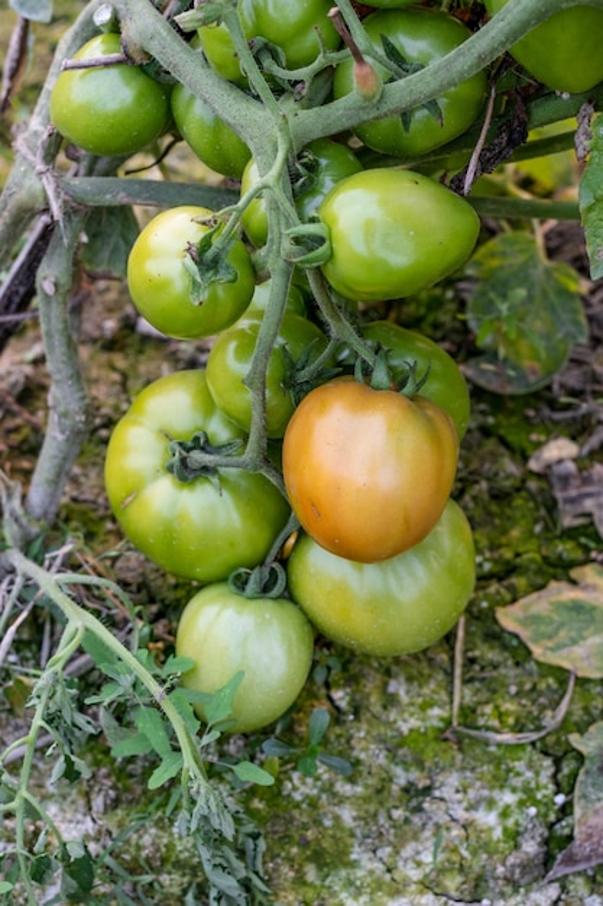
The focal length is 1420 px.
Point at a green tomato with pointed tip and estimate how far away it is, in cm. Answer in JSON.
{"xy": [394, 233], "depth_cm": 46.1}
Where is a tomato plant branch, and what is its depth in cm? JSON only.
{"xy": [61, 374], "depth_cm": 59.6}
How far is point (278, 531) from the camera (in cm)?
56.4
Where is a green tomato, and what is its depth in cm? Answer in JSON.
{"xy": [195, 504], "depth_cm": 55.0}
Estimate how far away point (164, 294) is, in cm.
48.4
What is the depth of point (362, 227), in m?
0.460
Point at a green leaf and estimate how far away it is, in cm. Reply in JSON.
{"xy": [521, 314], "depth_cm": 68.3}
